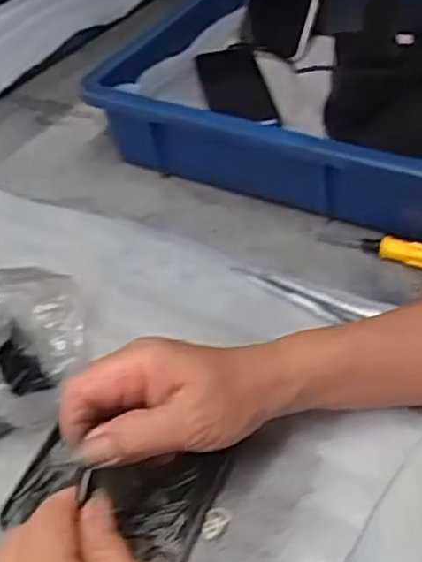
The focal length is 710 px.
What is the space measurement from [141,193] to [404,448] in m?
0.303

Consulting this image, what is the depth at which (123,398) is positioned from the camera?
1.093 ft

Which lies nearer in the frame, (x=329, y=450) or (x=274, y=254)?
(x=329, y=450)

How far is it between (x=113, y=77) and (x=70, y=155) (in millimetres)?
86

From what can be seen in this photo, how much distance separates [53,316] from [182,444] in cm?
16.3

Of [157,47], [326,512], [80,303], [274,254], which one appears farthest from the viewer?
[157,47]

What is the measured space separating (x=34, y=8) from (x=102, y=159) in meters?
0.154

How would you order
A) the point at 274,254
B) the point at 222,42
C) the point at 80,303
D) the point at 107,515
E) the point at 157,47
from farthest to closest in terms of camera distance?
the point at 222,42
the point at 157,47
the point at 274,254
the point at 80,303
the point at 107,515

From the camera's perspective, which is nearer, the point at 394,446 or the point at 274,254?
the point at 394,446

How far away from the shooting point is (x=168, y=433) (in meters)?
0.324

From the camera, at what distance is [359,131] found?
1.796ft

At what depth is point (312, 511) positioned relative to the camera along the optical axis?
362 mm

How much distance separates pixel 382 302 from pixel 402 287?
0.023m

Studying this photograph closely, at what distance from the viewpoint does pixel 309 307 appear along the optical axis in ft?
1.552

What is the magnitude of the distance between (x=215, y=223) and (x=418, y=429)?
22.9cm

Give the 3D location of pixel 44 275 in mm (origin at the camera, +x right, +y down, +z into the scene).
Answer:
(-98, -3, 435)

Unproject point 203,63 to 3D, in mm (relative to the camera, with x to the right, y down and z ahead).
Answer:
(-5, -187, 613)

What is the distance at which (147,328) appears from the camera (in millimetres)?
470

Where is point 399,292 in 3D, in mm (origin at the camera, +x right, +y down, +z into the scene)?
(130, 8, 479)

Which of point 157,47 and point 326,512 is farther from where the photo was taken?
point 157,47

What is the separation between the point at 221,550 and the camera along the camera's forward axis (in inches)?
14.08

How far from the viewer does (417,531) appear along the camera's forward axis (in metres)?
0.352

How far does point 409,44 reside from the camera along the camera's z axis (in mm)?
611
